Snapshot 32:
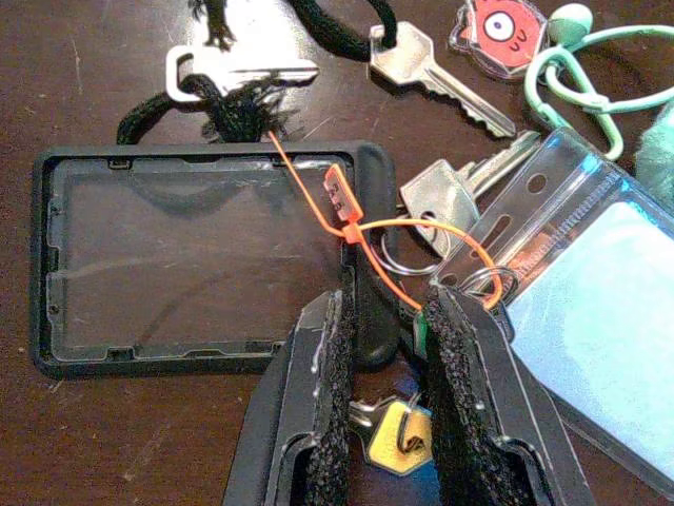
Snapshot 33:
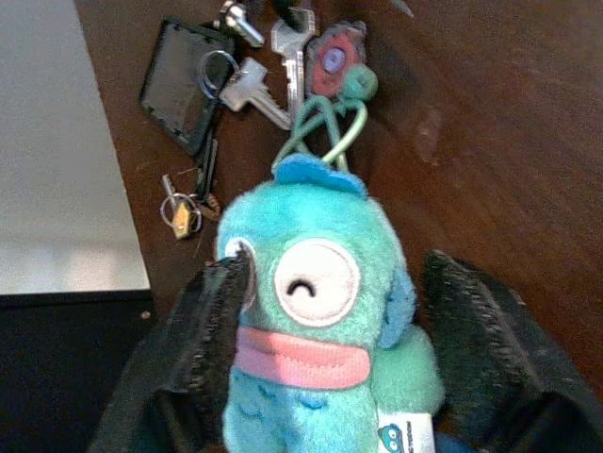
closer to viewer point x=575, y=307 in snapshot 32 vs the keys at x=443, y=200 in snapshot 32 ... point x=575, y=307 in snapshot 32
